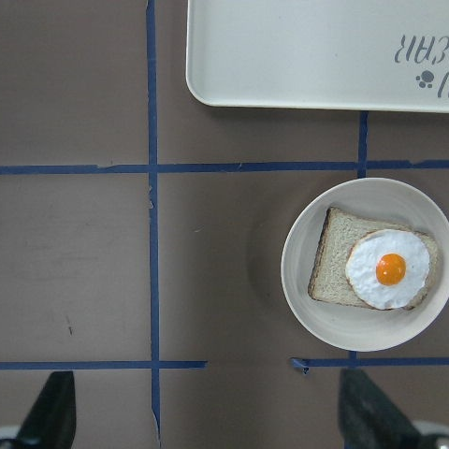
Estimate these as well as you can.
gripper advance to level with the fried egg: 0.322m.
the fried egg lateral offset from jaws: 0.232m right.
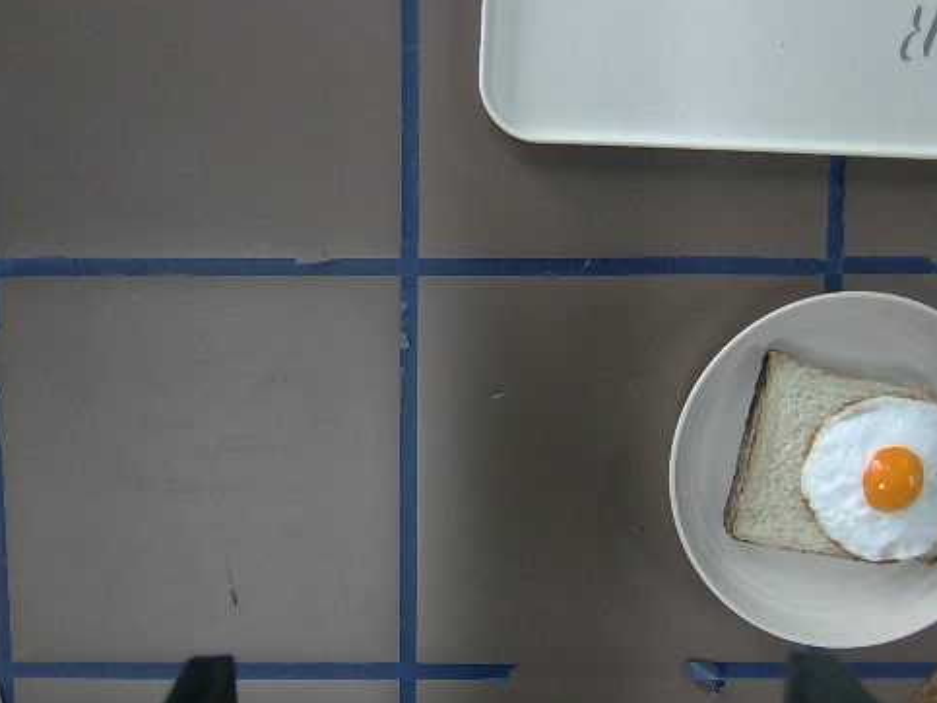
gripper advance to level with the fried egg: 0.327m.
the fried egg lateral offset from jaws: 0.237m right.
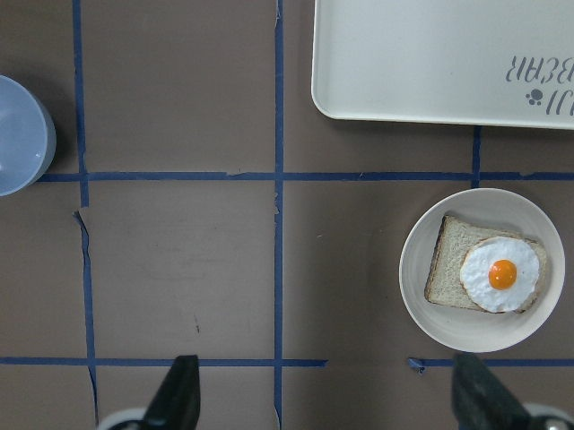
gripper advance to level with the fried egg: 0.327m.
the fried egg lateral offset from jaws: 0.237m right.
